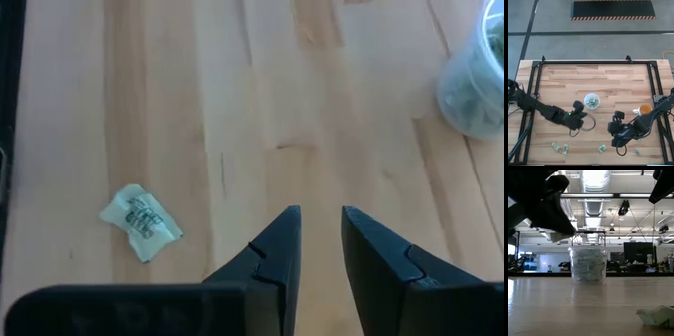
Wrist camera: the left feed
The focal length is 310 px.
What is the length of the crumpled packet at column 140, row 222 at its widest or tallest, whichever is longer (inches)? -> close to 2.0 in
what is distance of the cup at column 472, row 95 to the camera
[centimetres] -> 22.6 cm from the camera.
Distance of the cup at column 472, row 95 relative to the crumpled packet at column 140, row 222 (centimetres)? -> Around 25.7 cm, point to point.
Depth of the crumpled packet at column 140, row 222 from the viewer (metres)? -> I'd say 0.218 m.
